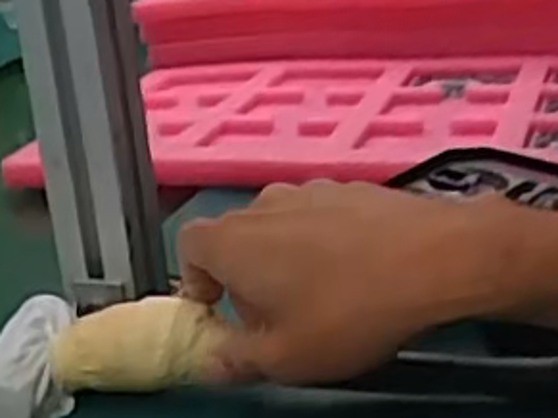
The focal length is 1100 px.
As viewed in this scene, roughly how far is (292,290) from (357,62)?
628 millimetres

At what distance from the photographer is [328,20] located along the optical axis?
98.4cm

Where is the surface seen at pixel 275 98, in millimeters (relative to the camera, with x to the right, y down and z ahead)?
(-3, -91, 910)

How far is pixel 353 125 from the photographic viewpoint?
2.644 ft

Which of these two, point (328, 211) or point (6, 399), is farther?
point (6, 399)

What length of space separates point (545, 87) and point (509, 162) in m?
0.224

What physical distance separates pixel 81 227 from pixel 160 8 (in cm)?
59.4

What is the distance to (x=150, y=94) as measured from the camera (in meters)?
0.962

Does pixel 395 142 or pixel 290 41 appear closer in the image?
pixel 395 142

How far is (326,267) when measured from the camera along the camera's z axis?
37.5cm

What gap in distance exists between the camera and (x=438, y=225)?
1.229 feet

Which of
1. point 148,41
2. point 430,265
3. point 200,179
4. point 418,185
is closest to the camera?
point 430,265

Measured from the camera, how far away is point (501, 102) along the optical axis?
0.835 m

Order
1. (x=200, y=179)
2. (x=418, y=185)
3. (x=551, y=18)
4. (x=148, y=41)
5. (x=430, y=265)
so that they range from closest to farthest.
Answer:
(x=430, y=265) → (x=418, y=185) → (x=200, y=179) → (x=551, y=18) → (x=148, y=41)

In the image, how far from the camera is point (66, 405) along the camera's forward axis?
1.574 ft

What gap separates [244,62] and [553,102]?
0.305m

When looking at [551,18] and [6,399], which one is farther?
[551,18]

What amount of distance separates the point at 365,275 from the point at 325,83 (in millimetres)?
586

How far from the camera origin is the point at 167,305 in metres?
0.475

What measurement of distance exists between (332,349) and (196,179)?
0.374 meters

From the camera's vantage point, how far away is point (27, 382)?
45.8 centimetres

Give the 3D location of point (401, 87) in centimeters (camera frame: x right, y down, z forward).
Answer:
(10.1, -10.0, 90.2)

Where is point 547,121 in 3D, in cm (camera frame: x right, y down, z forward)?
(19.1, -6.2, 78.3)
